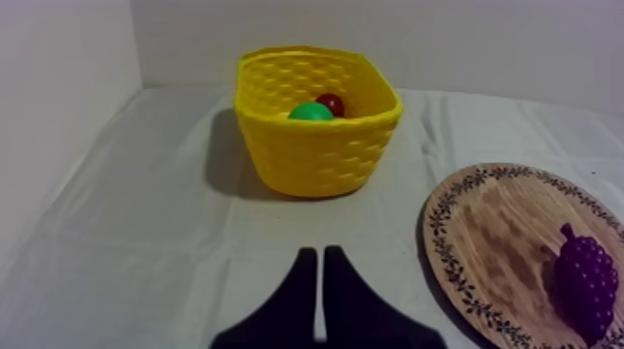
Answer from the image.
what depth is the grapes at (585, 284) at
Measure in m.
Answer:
0.277
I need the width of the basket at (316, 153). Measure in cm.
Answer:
17.2
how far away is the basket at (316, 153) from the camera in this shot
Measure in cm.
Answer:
38.4
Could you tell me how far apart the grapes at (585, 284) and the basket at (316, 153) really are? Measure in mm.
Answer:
325
